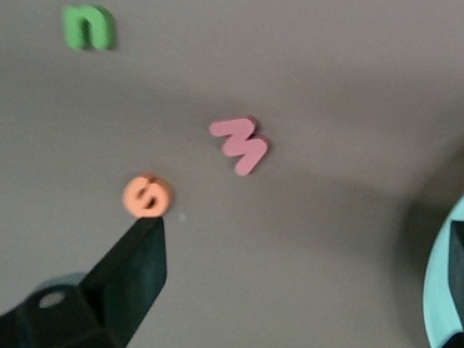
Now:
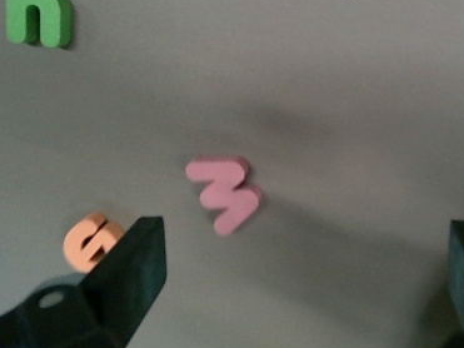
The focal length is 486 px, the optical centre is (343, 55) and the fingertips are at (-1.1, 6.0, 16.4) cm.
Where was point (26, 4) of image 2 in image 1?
[79, 18]
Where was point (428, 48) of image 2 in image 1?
[378, 15]
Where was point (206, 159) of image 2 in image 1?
[224, 119]
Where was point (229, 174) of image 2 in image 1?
[243, 129]
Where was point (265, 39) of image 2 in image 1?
[257, 24]
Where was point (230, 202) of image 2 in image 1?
[245, 149]
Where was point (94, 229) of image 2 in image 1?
[145, 183]
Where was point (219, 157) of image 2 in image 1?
[234, 116]
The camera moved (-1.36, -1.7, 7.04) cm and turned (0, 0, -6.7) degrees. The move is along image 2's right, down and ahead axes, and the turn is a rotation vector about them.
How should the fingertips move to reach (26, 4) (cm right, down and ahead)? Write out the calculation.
Same point in image 1: (79, 18)
Lens distortion: small
With the camera's turn undone = (79, 18) rotated by (0, 0, 6.7) degrees = (85, -13)
Parallax in x = 85 − 26 = 59 px
Pixels from centre = 85 − 343 = -258 px
Depth = (focal length × move right − pixels from centre × move ahead) ÷ parallax = (486 × (-1.36) − (-258) × 7.04) ÷ 59 = (-660.96 − (-1816.32)) ÷ 59 = 1155.36 ÷ 59 = 19.6 cm
Right of the camera ≈ -12.9 cm
Down from the camera ≈ -2.1 cm
From the fingertips = (right, down, depth) − fingertips = (-12.9, -2.1, 19.6) − (-1.1, 6.0, 16.4) = (-11.8, -8.1, 3.2) cm
Is that point where the fingertips would close? no
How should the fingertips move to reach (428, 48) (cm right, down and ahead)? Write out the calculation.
Same point in image 1: (378, 15)
Lens distortion: small
With the camera's turn undone = (378, 15) rotated by (0, 0, 6.7) degrees = (382, 19)
Parallax in x = 382 − 428 = -46 px
Pixels from centre = 382 − 343 = 39 px
Depth = (focal length × move right − pixels from centre × move ahead) ÷ parallax = (486 × (-1.36) − 39 × 7.04) ÷ (-46) = (-660.96 − 274.56) ÷ (-46) = -935.52 ÷ (-46) = 20.3 cm
Right of the camera = (x − centre x) × depth ÷ focal length = (428 − 343) × 20.3 ÷ 486 = 3.6 cm
Down from the camera = (y − centre y) × depth ÷ focal length = (48 − 55) × 20.3 ÷ 486 = -0.3 cm
From the fingertips = (right, down, depth) − fingertips = (3.6, -0.3, 20.3) − (-1.1, 6.0, 16.4) = (4.7, -6.3, 3.9) cm
Is that point where the fingertips would close? no
